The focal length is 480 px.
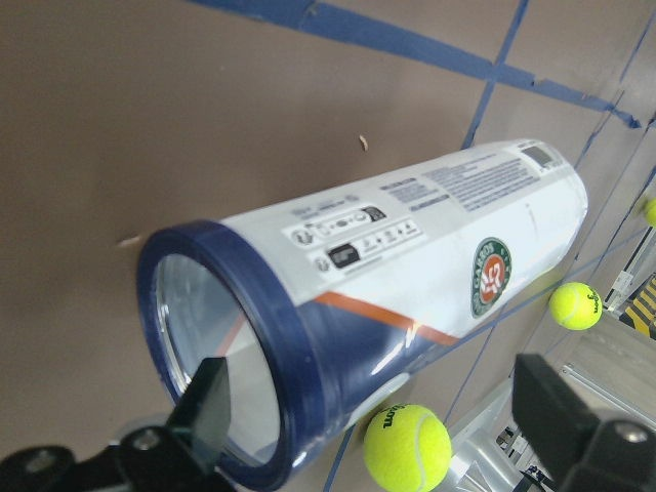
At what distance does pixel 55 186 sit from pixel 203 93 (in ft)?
0.162

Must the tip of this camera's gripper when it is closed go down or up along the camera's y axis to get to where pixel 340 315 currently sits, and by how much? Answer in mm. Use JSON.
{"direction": "up", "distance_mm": 19}

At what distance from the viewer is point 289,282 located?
0.414ft

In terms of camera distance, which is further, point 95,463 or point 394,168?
point 394,168

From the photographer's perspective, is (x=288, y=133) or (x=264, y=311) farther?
(x=288, y=133)

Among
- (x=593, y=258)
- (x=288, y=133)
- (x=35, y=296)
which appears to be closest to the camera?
(x=35, y=296)

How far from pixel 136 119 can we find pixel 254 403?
0.096 meters

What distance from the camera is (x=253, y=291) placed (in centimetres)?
12.0

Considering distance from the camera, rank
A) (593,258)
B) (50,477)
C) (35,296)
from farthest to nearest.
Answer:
(593,258)
(35,296)
(50,477)

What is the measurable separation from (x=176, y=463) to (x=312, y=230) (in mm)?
72

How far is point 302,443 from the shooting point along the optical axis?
12.7cm

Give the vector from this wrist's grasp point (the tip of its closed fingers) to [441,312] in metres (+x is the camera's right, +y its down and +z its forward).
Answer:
(0.024, -0.016, 0.003)

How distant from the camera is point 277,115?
17.1 centimetres

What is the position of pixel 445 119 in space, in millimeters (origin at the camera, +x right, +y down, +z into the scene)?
(58, -66, 253)

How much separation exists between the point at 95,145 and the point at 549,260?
0.197 m

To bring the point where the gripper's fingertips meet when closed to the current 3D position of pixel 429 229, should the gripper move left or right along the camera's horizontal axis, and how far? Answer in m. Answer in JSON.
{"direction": "right", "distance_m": 0.021}

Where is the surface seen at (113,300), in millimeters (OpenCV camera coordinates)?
(-74, 19, 160)

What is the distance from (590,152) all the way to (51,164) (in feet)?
1.624

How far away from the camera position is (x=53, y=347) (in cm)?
15.2

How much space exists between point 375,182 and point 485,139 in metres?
0.152

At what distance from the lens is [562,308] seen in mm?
666

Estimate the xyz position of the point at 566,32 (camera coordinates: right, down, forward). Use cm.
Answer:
(14.7, -13.6, 30.6)

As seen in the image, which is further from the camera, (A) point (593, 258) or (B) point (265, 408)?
(A) point (593, 258)

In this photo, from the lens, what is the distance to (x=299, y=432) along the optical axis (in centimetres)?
12.4

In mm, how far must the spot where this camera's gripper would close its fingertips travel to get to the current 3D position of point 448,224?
55

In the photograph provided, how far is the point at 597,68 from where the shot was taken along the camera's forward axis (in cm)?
37.9

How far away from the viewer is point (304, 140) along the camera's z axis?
187 millimetres
